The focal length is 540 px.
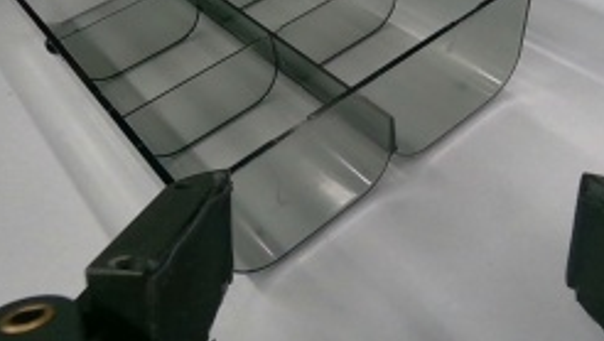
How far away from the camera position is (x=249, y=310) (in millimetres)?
150

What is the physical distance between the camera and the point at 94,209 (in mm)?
185

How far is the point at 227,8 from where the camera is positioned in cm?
20.5

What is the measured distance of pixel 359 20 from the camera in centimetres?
20.8

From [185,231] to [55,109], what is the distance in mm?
172

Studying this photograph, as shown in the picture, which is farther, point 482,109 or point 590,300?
point 482,109

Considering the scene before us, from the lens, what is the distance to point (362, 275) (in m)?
0.15

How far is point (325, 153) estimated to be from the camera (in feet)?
0.46

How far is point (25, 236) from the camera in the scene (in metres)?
0.18

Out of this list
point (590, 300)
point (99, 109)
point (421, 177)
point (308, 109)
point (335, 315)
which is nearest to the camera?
point (590, 300)

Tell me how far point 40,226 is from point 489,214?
14.5cm

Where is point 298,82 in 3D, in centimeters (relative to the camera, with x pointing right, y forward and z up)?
(-0.1, 19.1, 3.2)

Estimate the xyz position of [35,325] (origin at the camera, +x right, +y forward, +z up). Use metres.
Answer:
(-0.030, 0.064, -0.018)

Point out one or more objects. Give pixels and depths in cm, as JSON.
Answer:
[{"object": "box", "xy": [268, 55], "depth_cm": 19.8}]

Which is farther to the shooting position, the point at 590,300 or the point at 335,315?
the point at 335,315

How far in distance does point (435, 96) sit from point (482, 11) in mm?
28

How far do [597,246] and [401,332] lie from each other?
7.0 centimetres

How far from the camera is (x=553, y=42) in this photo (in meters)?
0.20
